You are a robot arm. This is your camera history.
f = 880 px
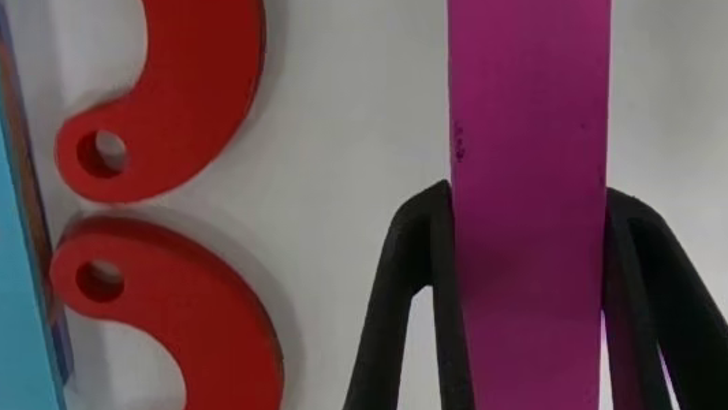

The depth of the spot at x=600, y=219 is 116 millimeters.
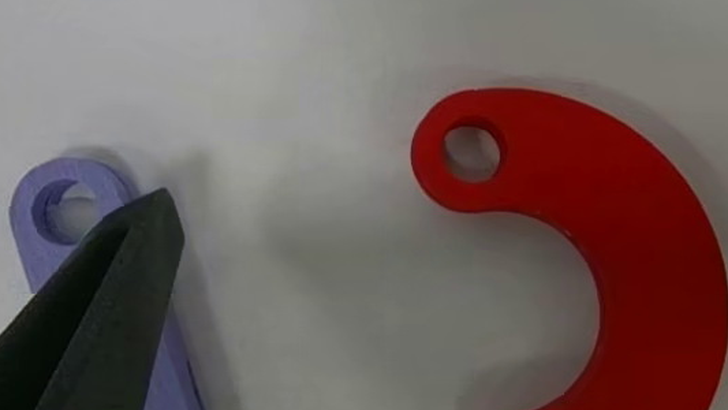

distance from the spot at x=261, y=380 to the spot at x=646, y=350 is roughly 61 millimeters
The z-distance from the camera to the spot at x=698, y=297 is 127 millimeters.
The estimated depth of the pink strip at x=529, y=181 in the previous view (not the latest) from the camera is 116 millimeters.
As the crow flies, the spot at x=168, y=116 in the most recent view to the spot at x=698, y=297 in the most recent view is 88 millimeters.
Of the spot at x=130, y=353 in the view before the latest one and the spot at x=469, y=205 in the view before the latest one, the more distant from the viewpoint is the spot at x=130, y=353 in the view before the latest one.
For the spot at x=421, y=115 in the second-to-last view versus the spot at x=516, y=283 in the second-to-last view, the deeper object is the spot at x=421, y=115 in the second-to-last view.
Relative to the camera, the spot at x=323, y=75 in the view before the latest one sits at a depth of 176 millimeters.
